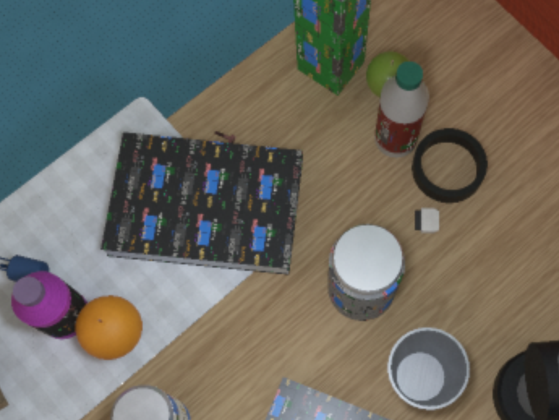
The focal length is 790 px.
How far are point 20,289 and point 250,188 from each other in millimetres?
295

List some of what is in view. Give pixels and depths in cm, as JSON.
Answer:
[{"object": "cup", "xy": [428, 368], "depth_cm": 94.5}, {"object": "bottle", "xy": [47, 304], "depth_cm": 88.9}, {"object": "can", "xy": [149, 419], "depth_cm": 82.8}]

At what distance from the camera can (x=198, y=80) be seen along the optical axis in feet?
6.777

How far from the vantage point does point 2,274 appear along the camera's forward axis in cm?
101.3

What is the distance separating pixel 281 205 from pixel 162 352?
231 mm

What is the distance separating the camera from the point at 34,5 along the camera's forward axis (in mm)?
2158

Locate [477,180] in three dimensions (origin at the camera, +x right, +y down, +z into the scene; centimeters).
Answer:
(25.3, -3.8, 100.0)

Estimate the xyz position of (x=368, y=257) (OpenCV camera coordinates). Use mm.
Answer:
(96, 51, 850)

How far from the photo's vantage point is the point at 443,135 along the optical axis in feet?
3.357

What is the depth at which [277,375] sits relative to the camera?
957 mm

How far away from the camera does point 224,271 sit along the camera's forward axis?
1000mm

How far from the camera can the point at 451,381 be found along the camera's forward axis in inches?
35.87

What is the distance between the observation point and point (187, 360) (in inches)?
38.13
